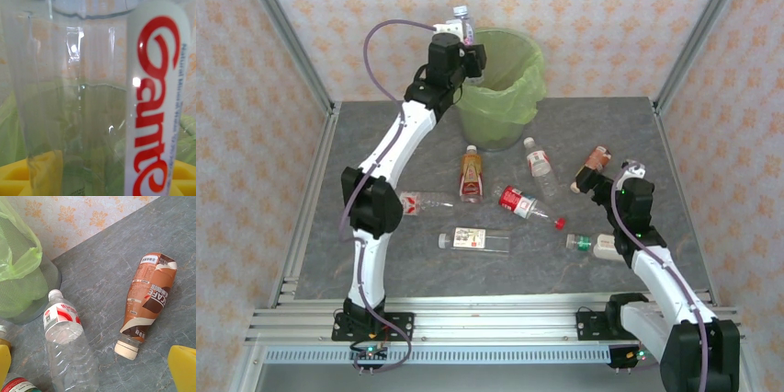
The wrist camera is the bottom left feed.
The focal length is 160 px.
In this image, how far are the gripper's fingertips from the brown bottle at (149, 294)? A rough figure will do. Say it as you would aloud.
sixteen centimetres

